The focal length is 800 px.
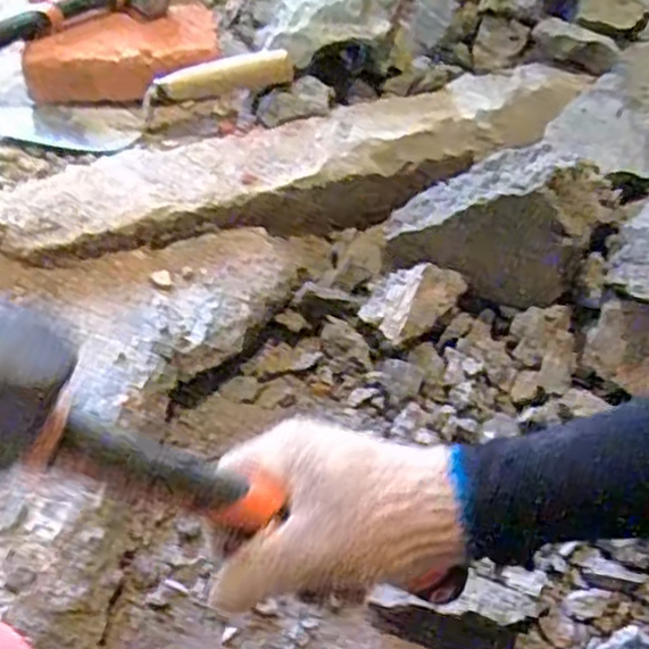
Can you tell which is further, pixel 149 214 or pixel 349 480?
pixel 149 214

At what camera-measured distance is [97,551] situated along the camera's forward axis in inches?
24.56

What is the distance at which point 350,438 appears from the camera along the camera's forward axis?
418 mm

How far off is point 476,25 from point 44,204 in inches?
19.94

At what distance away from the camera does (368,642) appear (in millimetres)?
618

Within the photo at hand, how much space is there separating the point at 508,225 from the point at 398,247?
12.2 cm

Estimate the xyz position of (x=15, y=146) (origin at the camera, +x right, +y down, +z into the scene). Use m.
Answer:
(-0.311, -0.178, 0.865)

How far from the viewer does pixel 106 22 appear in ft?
3.02

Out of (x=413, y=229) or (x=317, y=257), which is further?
(x=317, y=257)

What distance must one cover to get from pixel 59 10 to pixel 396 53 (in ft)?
1.18

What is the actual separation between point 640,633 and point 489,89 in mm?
591

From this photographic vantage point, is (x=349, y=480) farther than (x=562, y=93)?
No

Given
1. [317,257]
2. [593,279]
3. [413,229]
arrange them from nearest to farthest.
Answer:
1. [593,279]
2. [413,229]
3. [317,257]

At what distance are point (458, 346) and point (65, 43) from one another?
0.51 meters

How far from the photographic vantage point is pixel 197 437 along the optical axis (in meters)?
0.73

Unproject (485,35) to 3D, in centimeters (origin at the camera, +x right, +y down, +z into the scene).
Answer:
(18.4, -32.5, 93.1)

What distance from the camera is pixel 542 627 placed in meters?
0.61

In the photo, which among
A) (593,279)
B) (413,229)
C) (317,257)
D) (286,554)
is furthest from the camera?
(317,257)

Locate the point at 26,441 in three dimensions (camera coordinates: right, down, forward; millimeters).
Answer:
(-122, 49, 340)

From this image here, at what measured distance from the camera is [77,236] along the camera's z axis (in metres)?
0.76

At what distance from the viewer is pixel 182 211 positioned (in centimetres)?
78.6

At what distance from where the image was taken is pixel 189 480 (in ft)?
1.24

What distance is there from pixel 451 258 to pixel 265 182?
0.653 ft
